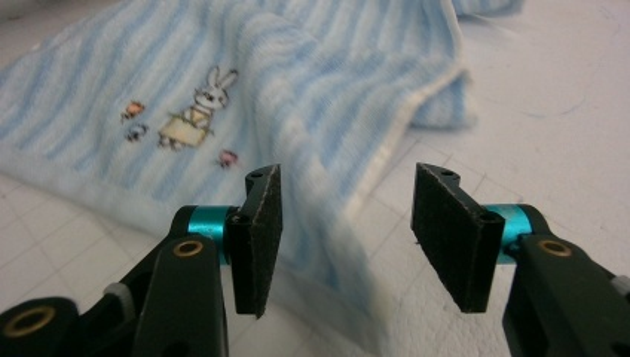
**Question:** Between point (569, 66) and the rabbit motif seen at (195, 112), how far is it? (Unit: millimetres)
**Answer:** 250

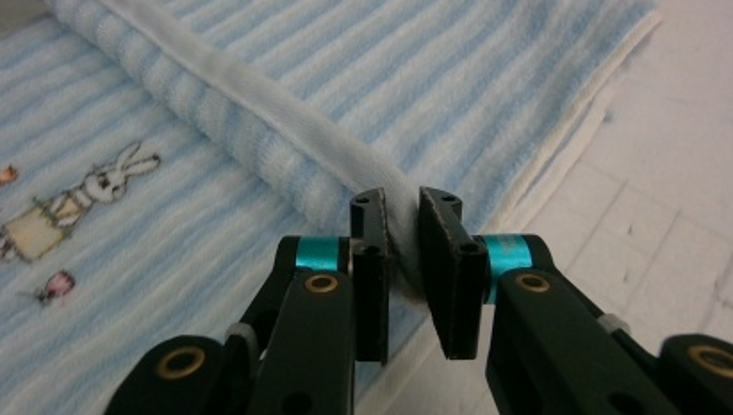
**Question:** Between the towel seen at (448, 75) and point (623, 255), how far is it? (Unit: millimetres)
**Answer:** 104

